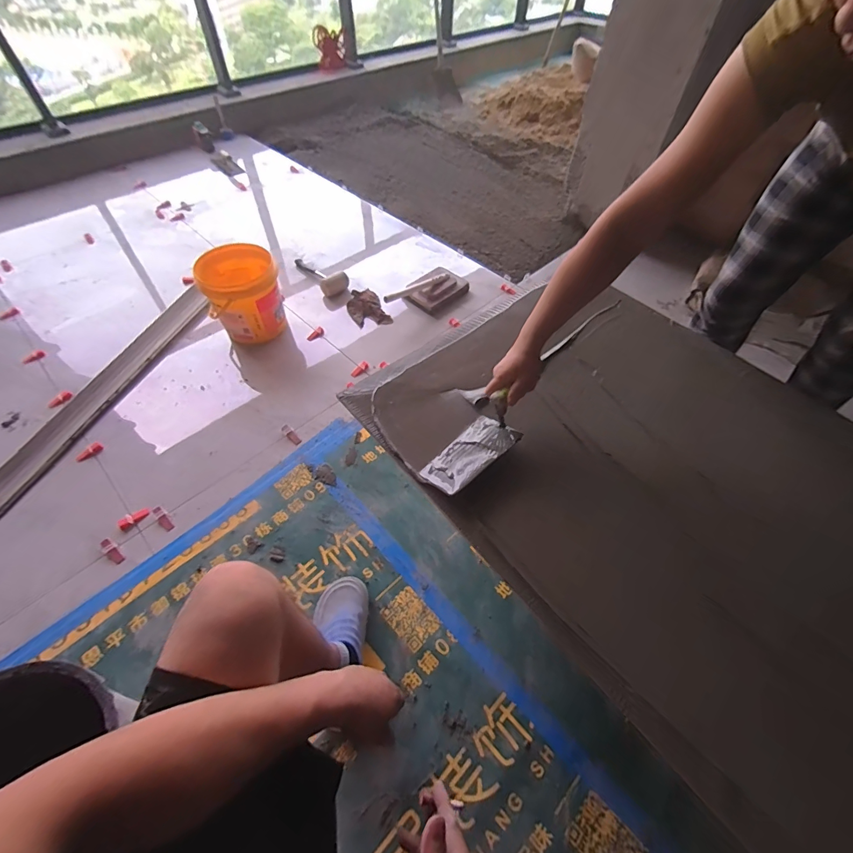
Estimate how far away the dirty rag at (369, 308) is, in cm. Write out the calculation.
Opposite edges: (349, 315), (390, 315)
Actual size ≈ 15.1 cm
Apparent size = 390 - 349 = 41 px
Focal length ≈ 400 px
Depth = focal length × actual size / apparent size = 400 × 15.1 / 41 = 147.3 cm
